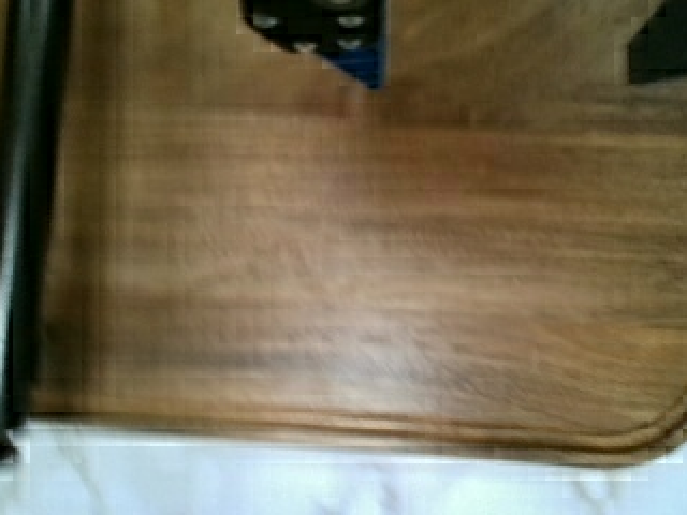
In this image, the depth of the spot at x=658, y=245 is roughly 290 mm.
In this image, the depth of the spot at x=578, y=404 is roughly 289 mm.
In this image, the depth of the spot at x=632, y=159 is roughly 294 mm.
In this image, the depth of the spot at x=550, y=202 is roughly 295 mm.
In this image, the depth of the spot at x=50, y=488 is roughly 315 mm.
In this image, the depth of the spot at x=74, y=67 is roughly 316 mm.
